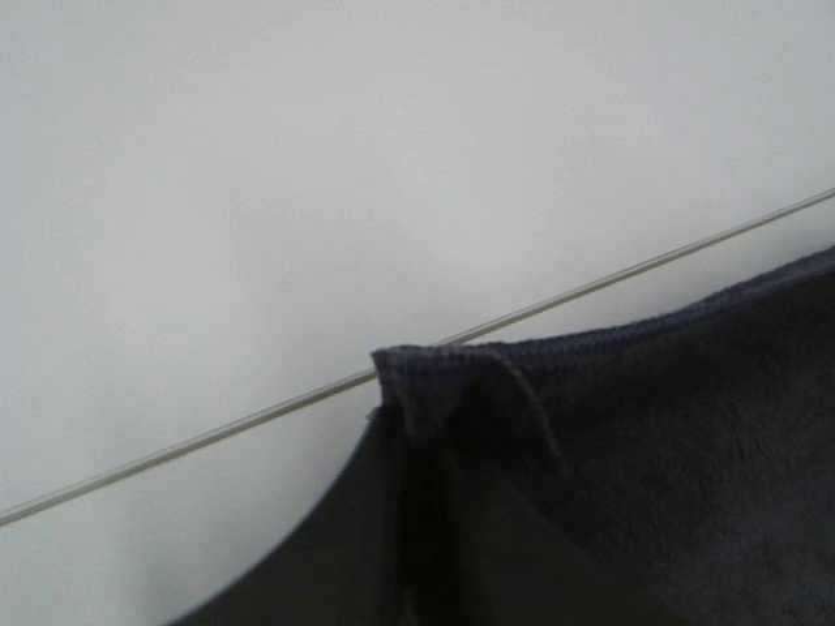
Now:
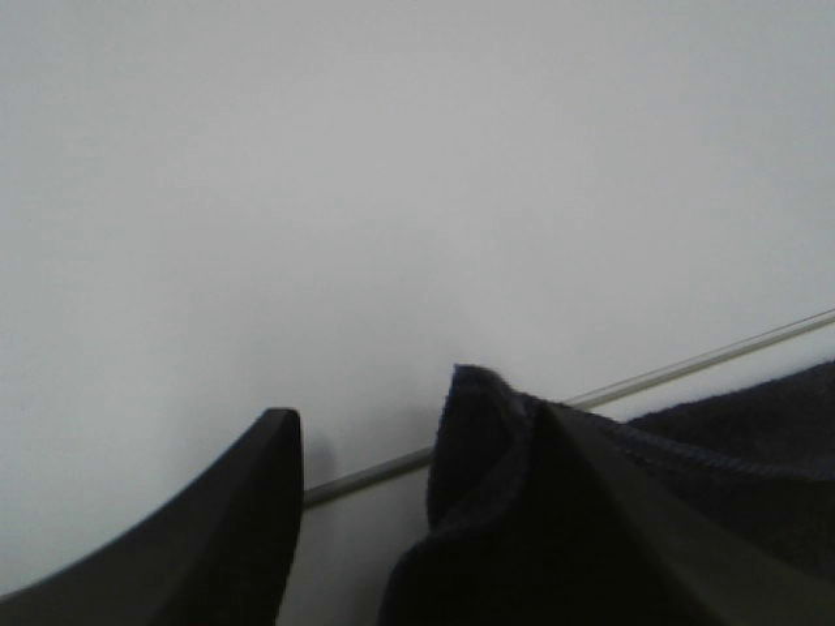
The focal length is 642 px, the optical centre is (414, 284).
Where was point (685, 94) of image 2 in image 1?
[573, 87]
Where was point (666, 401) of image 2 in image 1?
[533, 329]
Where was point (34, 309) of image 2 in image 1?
[88, 287]
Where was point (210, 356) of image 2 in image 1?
[218, 315]
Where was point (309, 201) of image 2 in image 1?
[281, 193]
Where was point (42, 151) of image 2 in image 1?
[71, 161]
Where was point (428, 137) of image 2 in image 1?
[371, 134]
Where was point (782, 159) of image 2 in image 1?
[640, 141]
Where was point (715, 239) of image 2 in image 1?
[581, 209]
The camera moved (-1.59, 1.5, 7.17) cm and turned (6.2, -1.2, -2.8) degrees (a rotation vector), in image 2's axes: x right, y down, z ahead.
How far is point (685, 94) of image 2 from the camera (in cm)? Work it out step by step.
In image 1: (573, 87)
Lens distortion: small
With the camera's turn undone = (573, 87) rotated by (-6.2, 1.2, 2.8) degrees = (591, 168)
Disparity in x = 591 - 685 = -94 px
Pixels from centre = 591 - 414 = 177 px
Depth = (focal length × move right - pixels from centre × move ahead) / disparity = (642 × (-1.59) - 177 × 7.17) / (-94) = (-1020.78 - 1269.09) / (-94) = -2289.87 / (-94) = 24.4 cm
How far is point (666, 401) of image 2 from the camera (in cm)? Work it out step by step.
In image 1: (533, 329)
Lens distortion: small
With the camera's turn undone = (533, 329) rotated by (-6.2, 1.2, 2.8) degrees = (545, 406)
Disparity in x = 545 - 666 = -121 px
Pixels from centre = 545 - 414 = 131 px
Depth = (focal length × move right - pixels from centre × move ahead) / disparity = (642 × (-1.59) - 131 × 7.17) / (-121) = (-1020.78 - 939.27) / (-121) = -1960.05 / (-121) = 16.2 cm
